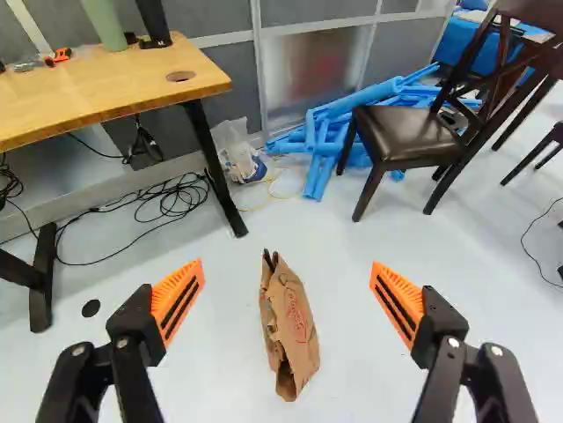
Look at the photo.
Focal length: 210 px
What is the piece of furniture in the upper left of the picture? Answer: A wooden-topped desk
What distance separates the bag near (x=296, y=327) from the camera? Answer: 0.647 m
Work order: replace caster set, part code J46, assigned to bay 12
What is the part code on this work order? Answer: J46
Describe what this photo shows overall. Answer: Two black gripper arms with orange fingers reach over a pale floor where a crumpled brown paper bag is standing. Behind it are a wooden-topped desk with loose black cables beneath it, a pile of blue tubes by a paneled wall, and dark chairs on the right.
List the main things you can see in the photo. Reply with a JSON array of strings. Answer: ["brown paper bag", "wooden-topped desk", "dark chairs", "blue tubes", "black cables", "clear plastic bag", "orange gripper fingers", "pale floor"]
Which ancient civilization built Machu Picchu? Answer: The Inca
